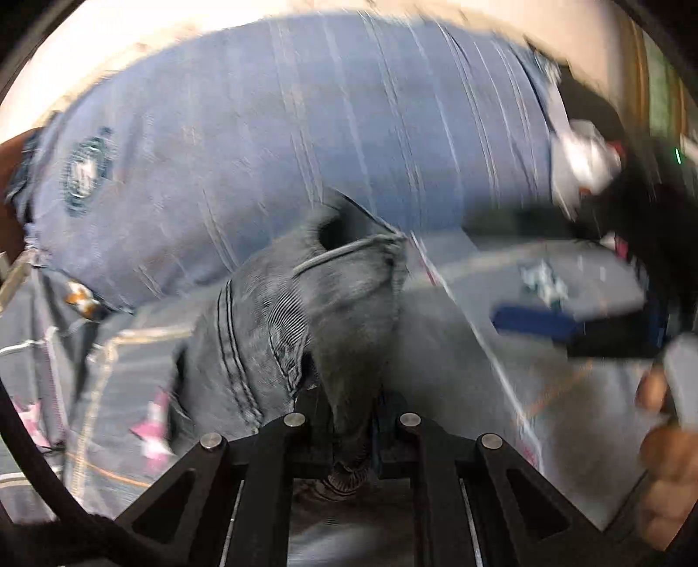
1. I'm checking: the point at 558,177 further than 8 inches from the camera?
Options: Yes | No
Yes
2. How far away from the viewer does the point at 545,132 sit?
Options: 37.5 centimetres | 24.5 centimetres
37.5 centimetres
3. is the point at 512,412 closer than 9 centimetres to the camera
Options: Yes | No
No
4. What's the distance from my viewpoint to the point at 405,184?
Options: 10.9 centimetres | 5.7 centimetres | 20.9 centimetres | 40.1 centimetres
40.1 centimetres
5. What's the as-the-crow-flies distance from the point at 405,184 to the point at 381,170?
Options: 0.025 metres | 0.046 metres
0.046 metres
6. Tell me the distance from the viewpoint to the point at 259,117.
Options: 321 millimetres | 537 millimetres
321 millimetres
